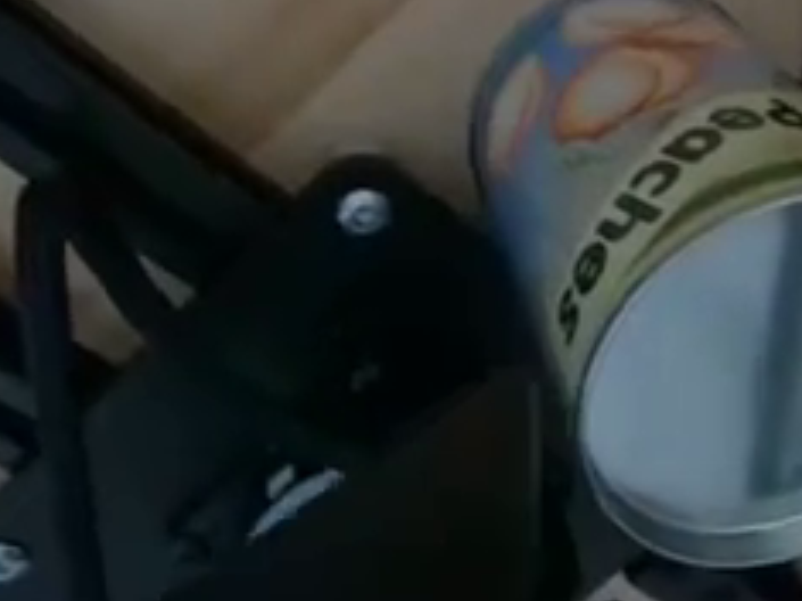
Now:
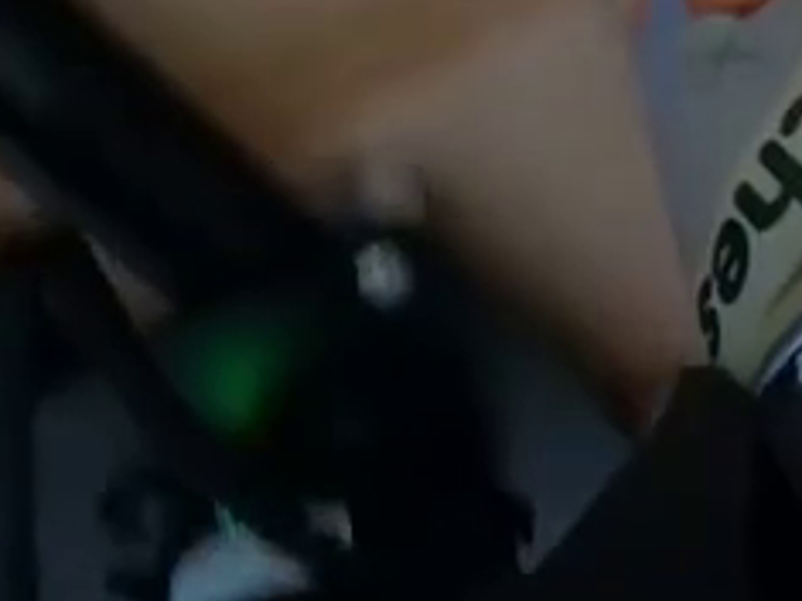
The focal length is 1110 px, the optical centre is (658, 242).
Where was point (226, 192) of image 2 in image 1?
[214, 174]
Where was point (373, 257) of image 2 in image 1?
[352, 199]
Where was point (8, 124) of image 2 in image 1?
[26, 134]
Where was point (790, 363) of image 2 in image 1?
on the gripper
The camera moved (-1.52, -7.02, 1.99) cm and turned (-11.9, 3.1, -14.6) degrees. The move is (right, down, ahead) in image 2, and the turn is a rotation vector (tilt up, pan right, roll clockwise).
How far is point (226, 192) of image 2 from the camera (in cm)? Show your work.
In image 1: (214, 174)
Lens distortion: small
Without the rotation = (214, 174) rotated by (11.9, -3.1, 14.6) degrees = (185, -194)
Shift in y = -194 - 192 = -386 px
Pixels from centre = -194 - 242 = -436 px
Depth = (focal length × move down - pixels from centre × move ahead) / shift = (1110 × (-7.02) - (-436) × 1.99) / (-386) = (-7792.2 - (-867.64)) / (-386) = -6924.56 / (-386) = 17.9 cm
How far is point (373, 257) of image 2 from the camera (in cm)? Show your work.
In image 1: (352, 199)
Lens distortion: small
Without the rotation = (352, 199) rotated by (11.9, -3.1, 14.6) degrees = (326, -127)
Shift in y = -127 - 257 = -384 px
Pixels from centre = -127 - 242 = -369 px
Depth = (focal length × move down - pixels from centre × move ahead) / shift = (1110 × (-7.02) - (-369) × 1.99) / (-384) = (-7792.2 - (-734.31)) / (-384) = -7057.89 / (-384) = 18.4 cm
